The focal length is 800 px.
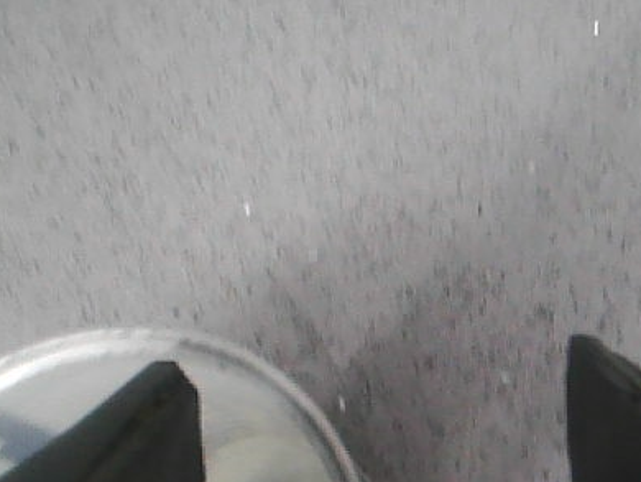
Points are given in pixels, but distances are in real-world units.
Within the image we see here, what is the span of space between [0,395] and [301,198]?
0.735ft

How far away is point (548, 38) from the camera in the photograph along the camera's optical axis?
35.6 cm

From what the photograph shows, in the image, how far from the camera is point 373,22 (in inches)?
14.75

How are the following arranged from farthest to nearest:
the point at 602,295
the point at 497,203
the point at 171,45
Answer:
the point at 171,45
the point at 497,203
the point at 602,295

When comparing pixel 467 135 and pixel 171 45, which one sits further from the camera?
pixel 171 45

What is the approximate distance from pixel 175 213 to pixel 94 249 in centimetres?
3.8

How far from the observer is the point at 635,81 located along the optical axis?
1.121ft

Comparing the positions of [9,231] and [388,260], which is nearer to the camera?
[388,260]

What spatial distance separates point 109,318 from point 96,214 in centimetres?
4.9

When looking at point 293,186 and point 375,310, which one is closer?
point 375,310

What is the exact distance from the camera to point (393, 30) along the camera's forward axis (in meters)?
0.372

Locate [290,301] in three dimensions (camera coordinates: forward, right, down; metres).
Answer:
(0.337, -0.013, 0.025)

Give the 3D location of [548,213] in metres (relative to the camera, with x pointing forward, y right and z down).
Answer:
(0.329, 0.095, -0.012)

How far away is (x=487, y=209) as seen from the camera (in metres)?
0.335

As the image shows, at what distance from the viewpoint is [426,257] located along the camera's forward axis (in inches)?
13.09

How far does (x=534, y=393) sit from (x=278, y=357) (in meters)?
0.103

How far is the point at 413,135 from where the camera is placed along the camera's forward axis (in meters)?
0.352

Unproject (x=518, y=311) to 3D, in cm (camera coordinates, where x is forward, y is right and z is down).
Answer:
(31.8, 7.9, 2.8)

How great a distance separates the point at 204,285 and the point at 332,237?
5.8 cm

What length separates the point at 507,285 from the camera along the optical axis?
32.3 cm

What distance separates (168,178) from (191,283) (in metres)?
0.051

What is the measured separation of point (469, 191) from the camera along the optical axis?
0.339m

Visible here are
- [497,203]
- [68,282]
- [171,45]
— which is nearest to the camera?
[497,203]
